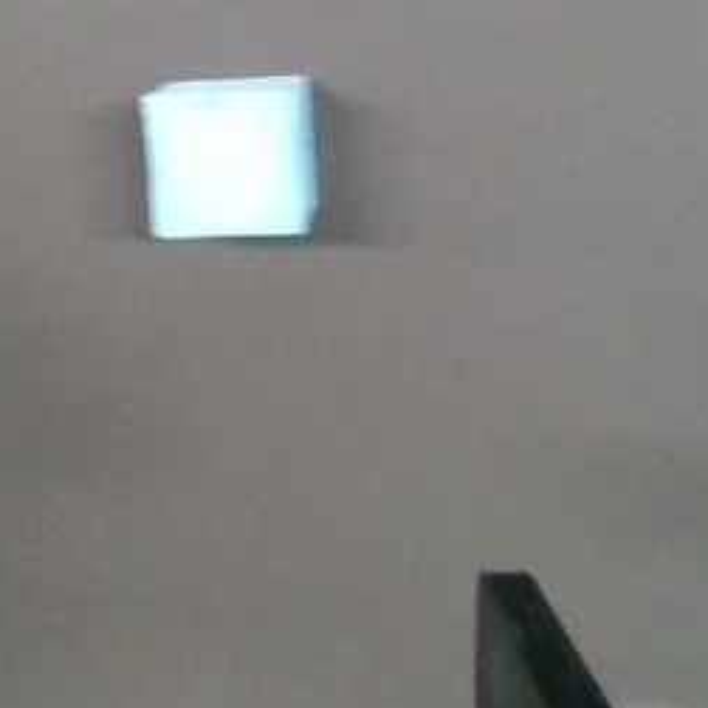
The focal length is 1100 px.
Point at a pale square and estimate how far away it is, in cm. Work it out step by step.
Pixel: (227, 156)
Edge pixels: (144, 164), (316, 155)
Size in pixels = √((316 − 144)² + (164 − 155)²) = 172 px
Physical size ≈ 7.4 cm
Depth = focal length × physical size / size in pixels = 1100 × 7.4 / 172 = 47.3 cm
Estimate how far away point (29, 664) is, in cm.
57.5
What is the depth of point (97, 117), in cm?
50.0
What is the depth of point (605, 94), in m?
0.466
